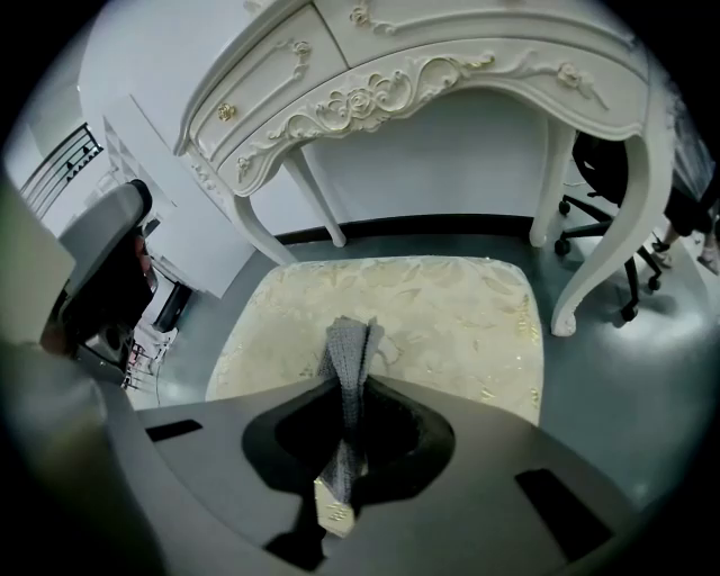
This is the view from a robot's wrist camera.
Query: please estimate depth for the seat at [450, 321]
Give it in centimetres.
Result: 11.1 centimetres.
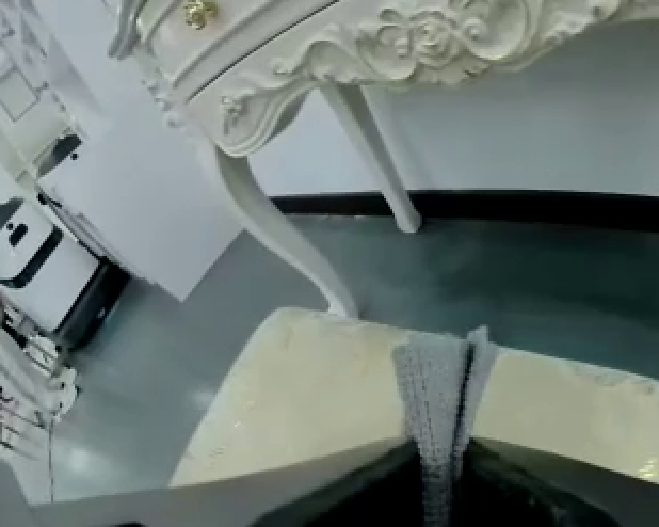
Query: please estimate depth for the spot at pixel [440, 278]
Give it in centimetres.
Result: 81.6 centimetres.
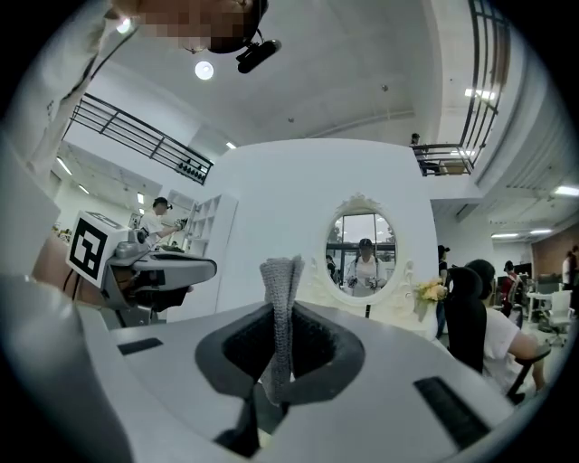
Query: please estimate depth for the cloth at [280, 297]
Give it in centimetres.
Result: 9.7 centimetres.
